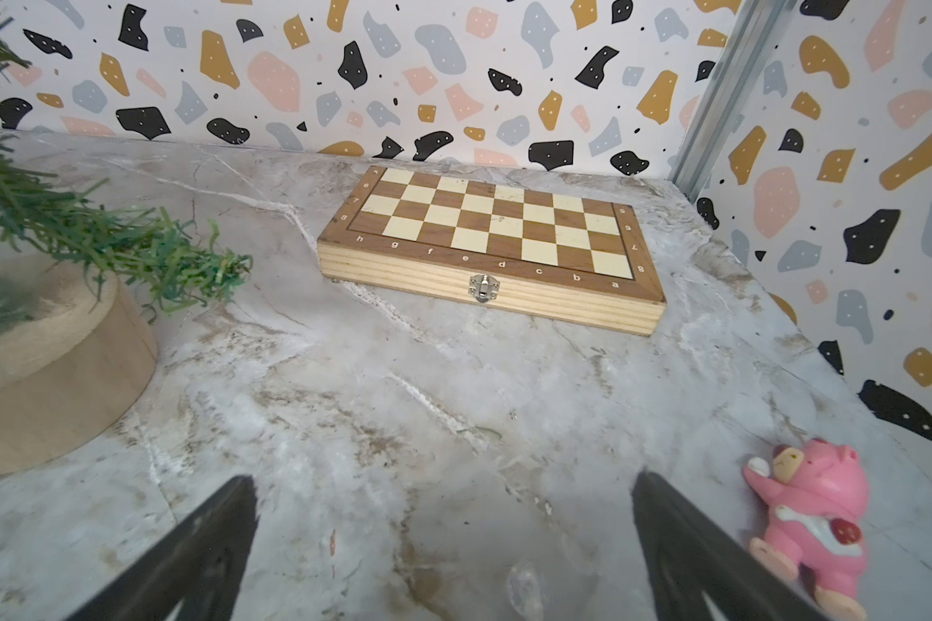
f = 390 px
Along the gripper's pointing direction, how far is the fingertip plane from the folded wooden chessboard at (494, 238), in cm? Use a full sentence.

Looking down the gripper's axis, the fingertips are behind the folded wooden chessboard at (494, 238) by 20.6 centimeters.

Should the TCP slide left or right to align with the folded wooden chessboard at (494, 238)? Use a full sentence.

The side of the gripper that the folded wooden chessboard at (494, 238) is on is the right.

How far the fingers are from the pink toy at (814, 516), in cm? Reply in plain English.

Straight-line range from the fingertips to the pink toy at (814, 516): 17.7 centimeters.

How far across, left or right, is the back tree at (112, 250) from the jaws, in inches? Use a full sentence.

With respect to the gripper tips, the lateral displacement of the back tree at (112, 250) is 4.8 inches left.

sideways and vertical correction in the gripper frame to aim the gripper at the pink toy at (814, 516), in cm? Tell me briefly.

Shift 15.6 centimeters right and 7.1 centimeters down.

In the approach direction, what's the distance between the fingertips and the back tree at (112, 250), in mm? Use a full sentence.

Moving straight along its axis, the tool tip reaches the level of the back tree at (112, 250) after 66 millimeters.

